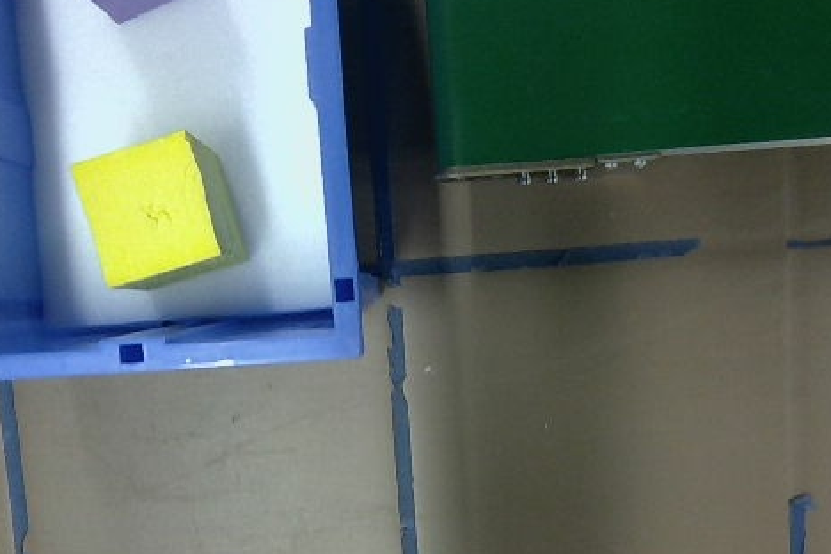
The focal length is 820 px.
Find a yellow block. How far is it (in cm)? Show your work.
Pixel: (158, 206)
Endpoints: (92, 233), (228, 191)
Size in the image = √((228 − 92)² + (233 − 191)²) = 142 px
Actual size ≈ 7.2 cm
Depth = focal length × actual size / size in the image = 820 × 7.2 / 142 = 41.6 cm
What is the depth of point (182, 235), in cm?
40.8
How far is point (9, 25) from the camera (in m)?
0.44
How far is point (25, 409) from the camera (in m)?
0.47
